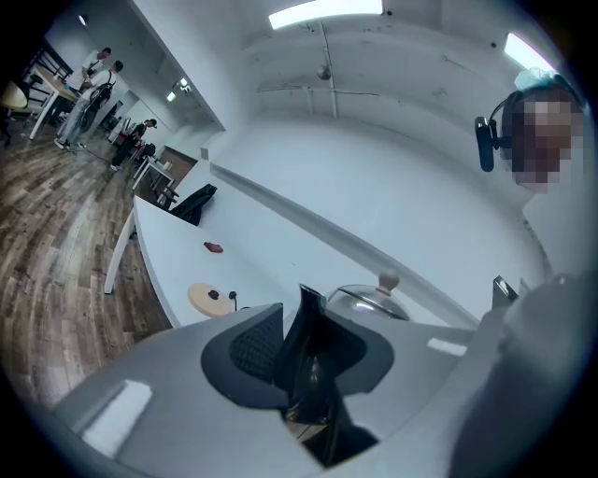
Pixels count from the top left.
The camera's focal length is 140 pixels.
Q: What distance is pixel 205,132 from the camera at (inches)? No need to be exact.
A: 122 inches
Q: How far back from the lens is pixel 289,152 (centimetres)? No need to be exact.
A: 163 centimetres
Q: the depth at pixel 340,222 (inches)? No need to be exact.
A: 46 inches
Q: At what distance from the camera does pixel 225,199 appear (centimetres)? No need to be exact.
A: 188 centimetres
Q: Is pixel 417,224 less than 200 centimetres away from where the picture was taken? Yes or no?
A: yes
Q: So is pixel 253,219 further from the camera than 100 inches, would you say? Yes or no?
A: no
